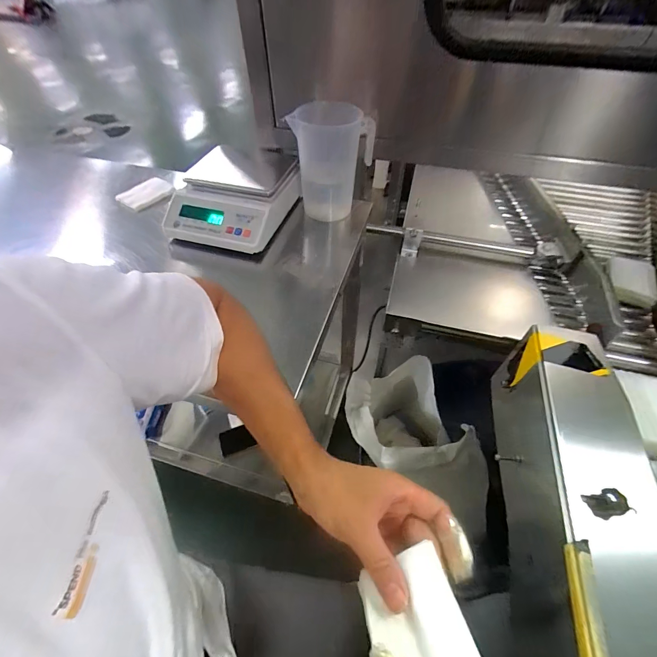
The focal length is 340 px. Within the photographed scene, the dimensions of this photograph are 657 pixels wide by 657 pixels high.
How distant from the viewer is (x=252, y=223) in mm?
582

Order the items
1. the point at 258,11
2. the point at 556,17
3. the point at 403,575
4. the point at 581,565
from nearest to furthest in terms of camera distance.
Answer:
1. the point at 403,575
2. the point at 581,565
3. the point at 258,11
4. the point at 556,17

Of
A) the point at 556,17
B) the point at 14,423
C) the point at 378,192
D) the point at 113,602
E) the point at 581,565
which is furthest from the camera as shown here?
the point at 378,192

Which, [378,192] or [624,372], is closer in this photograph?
[624,372]

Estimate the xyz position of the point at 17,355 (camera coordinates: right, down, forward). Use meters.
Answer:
(-0.161, 0.014, 0.177)

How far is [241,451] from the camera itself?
970 mm

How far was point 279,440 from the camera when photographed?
0.340 m

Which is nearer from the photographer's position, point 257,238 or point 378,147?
point 257,238

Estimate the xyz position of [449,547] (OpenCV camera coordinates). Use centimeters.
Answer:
(10.4, 18.9, 29.3)

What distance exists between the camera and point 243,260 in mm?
601

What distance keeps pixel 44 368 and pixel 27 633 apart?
12.6 centimetres

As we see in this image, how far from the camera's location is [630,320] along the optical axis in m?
0.566

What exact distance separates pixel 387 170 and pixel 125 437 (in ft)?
8.072

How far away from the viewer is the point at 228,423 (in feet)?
3.346

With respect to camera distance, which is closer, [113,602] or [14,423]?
[14,423]

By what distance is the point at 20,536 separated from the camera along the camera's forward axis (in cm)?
16.5

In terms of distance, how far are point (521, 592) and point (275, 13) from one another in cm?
111.0

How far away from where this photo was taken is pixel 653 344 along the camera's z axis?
0.533m

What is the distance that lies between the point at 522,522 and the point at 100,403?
789 mm

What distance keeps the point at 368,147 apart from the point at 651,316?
1.880ft

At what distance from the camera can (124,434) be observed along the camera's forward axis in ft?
0.788

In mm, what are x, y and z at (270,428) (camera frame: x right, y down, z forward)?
(-59, 101, 347)

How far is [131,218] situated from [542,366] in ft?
2.450
